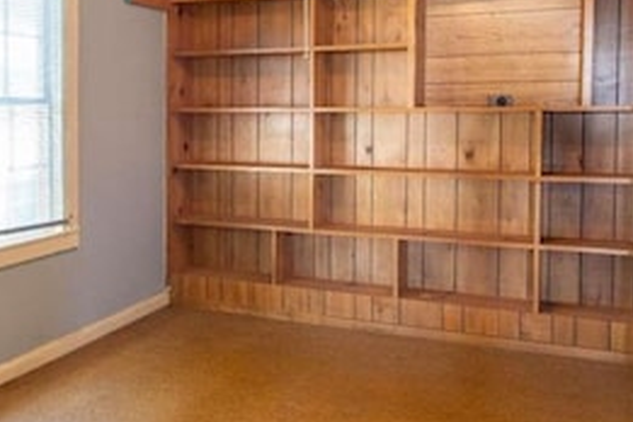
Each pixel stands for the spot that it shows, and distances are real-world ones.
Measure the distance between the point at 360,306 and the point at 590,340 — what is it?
125 cm

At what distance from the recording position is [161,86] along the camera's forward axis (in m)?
4.61

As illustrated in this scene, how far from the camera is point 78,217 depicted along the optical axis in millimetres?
3858

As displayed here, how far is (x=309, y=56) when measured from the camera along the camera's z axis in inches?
174

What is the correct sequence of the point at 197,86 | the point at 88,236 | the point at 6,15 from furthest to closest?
the point at 197,86 → the point at 88,236 → the point at 6,15

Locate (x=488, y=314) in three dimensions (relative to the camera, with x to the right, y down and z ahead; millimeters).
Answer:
(937, 561, 4324)

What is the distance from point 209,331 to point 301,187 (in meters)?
1.11

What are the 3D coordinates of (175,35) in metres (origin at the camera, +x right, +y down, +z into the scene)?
(-0.96, -1.19, 4.66)

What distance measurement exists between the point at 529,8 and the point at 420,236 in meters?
1.45

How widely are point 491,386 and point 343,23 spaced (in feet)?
7.56

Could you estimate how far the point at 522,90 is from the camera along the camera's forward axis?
170 inches

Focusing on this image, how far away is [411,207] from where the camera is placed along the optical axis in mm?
4587

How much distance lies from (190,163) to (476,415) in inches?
96.0

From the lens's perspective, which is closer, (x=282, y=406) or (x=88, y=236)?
(x=282, y=406)

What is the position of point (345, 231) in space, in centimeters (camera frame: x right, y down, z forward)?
(15, 11, 446)

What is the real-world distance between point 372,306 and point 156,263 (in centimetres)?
142

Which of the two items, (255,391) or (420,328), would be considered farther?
(420,328)

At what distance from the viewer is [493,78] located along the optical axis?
435 centimetres

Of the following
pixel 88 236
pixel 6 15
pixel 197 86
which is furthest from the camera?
pixel 197 86

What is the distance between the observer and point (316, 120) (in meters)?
4.49

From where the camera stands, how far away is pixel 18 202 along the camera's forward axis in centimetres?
342

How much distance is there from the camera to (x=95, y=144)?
398cm
